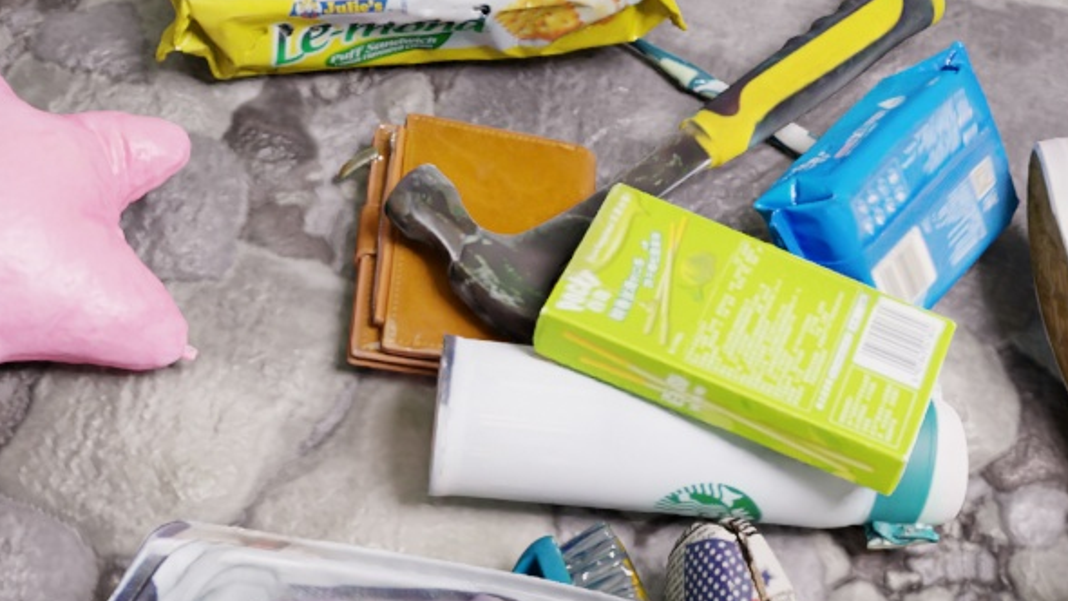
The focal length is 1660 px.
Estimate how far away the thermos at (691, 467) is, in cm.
69.9
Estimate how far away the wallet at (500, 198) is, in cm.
74.4
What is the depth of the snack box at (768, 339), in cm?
67.7
